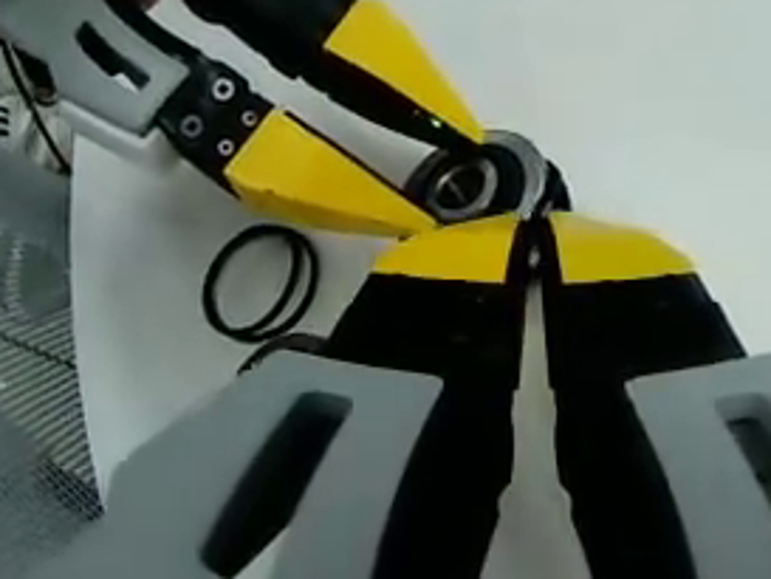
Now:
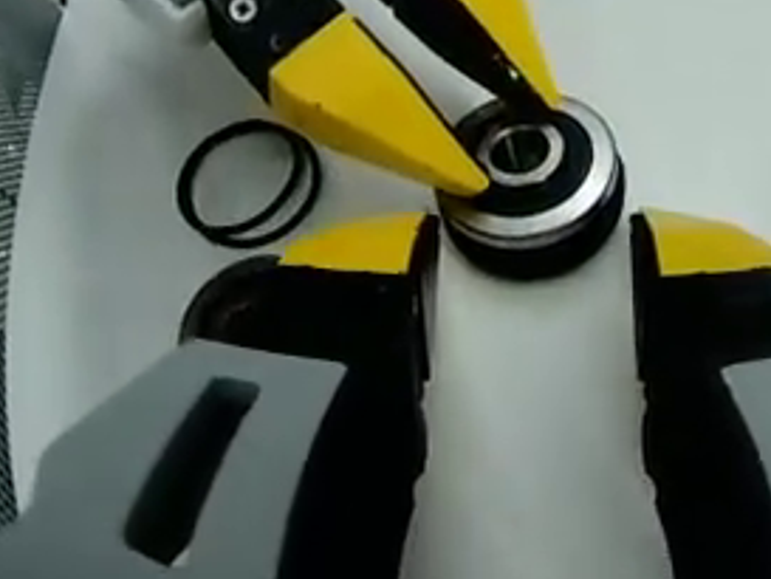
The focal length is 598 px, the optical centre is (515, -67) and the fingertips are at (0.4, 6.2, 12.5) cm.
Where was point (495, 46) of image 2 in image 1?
[412, 103]
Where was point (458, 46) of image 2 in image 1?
[385, 111]
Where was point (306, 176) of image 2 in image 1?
[305, 262]
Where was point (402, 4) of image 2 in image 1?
[331, 87]
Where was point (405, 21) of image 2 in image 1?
[339, 101]
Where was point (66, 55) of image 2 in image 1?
[83, 213]
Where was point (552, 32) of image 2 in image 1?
[464, 75]
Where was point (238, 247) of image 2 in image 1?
[263, 339]
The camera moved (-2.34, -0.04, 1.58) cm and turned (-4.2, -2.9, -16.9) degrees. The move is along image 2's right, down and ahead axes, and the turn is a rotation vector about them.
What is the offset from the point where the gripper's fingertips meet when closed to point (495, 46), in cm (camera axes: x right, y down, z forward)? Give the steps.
Same point in image 1: (412, 103)
Lens distortion: small
Corrected for the turn = (412, 103) rotated by (4.2, 2.9, 16.9) degrees = (406, 24)
Disparity in x = 406 - 495 = -89 px
Pixels from centre = 406 - 515 = -109 px
Depth = (focal length · move right - pixels from centre · move ahead) / disparity = (598 · (-2.34) - (-109) · 1.58) / (-89) = (-1399.32 - (-172.22)) / (-89) = -1227.1 / (-89) = 13.8 cm
Right of the camera = (x - centre x) · depth / focal length = (495 - 515) · 13.8 / 598 = -0.5 cm
Down from the camera = (y - centre y) · depth / focal length = (46 - (-67)) · 13.8 / 598 = 2.6 cm
Offset = (right, down, depth) - fingertips = (-0.5, 2.6, 13.8) - (0.4, 6.2, 12.5) = (-0.9, -3.6, 1.3) cm
Would the fingertips close on that exact spot? no
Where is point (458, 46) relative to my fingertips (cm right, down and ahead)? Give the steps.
Same point in image 1: (385, 111)
Lens distortion: too large to triangulate
Estimated depth ≈ 14.1 cm
Right of the camera = (x - centre x) · depth / focal length = (458 - 515) · 14.1 / 598 = -1.3 cm
Down from the camera = (y - centre y) · depth / focal length = (46 - (-67)) · 14.1 / 598 = 2.7 cm
Offset = (right, down, depth) - fingertips = (-1.3, 2.7, 14.1) - (0.4, 6.2, 12.5) = (-1.7, -3.5, 1.6) cm
Would the fingertips close on that exact spot? no
